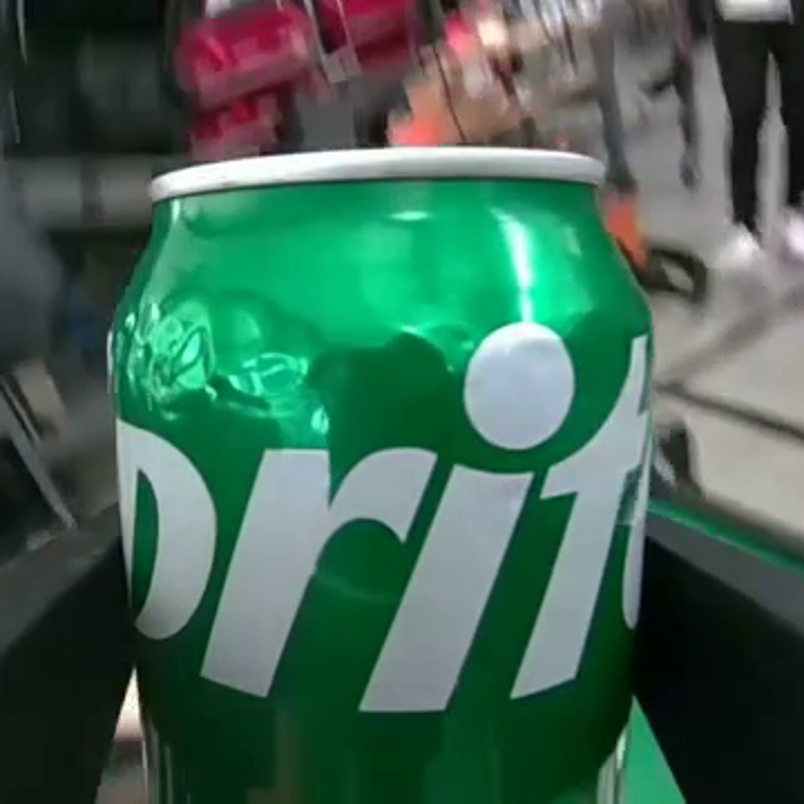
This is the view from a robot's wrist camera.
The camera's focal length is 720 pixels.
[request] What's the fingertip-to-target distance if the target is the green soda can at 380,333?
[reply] Straight-line range from the fingertips to the green soda can at 380,333: 5 centimeters.
